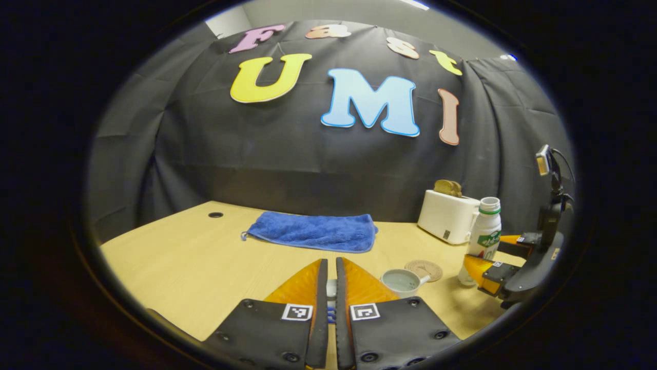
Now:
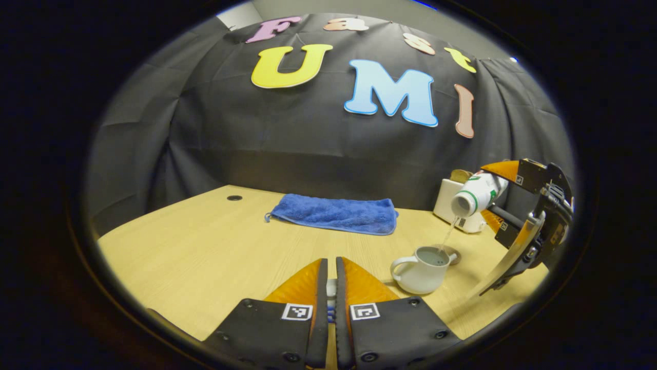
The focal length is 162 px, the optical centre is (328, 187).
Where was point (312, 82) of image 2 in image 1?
[290, 95]
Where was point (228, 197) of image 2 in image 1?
[209, 214]
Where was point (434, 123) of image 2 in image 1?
[415, 132]
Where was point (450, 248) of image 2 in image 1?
[431, 264]
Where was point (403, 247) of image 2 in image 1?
[380, 265]
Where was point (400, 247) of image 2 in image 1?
[378, 265]
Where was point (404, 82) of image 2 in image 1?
[384, 90]
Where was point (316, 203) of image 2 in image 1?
[292, 221]
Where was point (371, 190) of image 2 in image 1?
[351, 205]
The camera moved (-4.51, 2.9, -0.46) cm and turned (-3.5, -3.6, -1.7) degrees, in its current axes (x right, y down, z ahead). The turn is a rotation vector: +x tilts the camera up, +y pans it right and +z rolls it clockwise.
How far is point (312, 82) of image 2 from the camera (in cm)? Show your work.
Same point in image 1: (290, 95)
Lens distortion: too large to triangulate
Depth by eye ≈ 55.0 cm
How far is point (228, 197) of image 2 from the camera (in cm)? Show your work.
Same point in image 1: (209, 214)
Lens distortion: too large to triangulate
Depth by eye ≈ 53.4 cm
